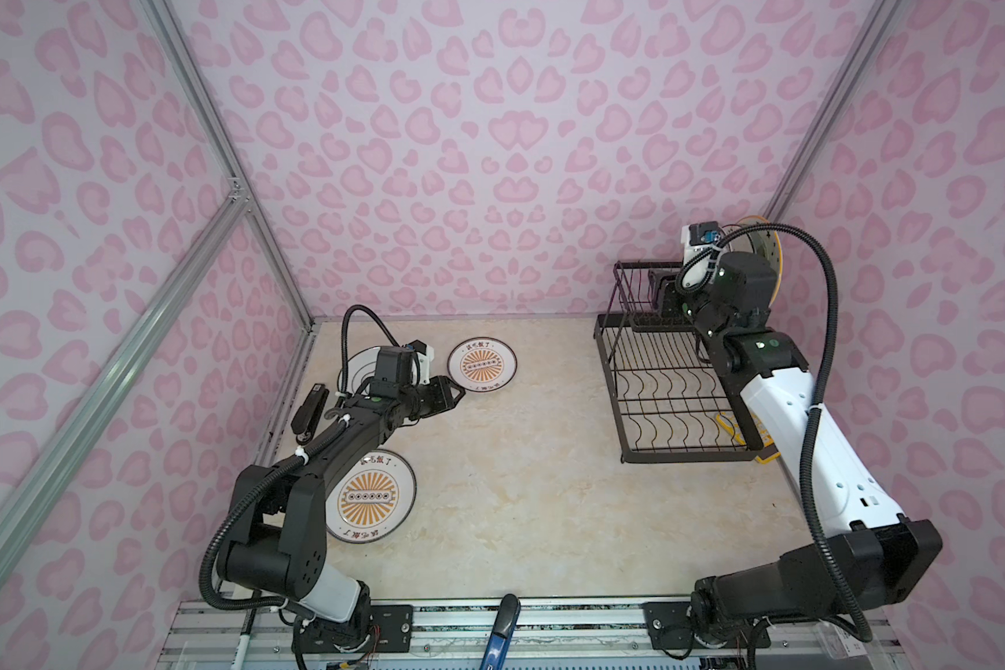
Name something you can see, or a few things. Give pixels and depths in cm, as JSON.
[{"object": "blue handled tool", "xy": [491, 666], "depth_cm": 68.0}, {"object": "black stapler", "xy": [318, 394], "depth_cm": 104.6}]
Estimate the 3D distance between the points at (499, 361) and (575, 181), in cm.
46.6
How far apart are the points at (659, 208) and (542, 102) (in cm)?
37.2
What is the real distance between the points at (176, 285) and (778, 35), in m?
1.14
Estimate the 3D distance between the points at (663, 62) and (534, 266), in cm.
50.1
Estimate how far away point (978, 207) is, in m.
0.61
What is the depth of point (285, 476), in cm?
47.9
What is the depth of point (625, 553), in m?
0.83
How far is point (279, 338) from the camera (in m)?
1.15
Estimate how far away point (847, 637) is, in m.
0.71
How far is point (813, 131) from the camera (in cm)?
86.2
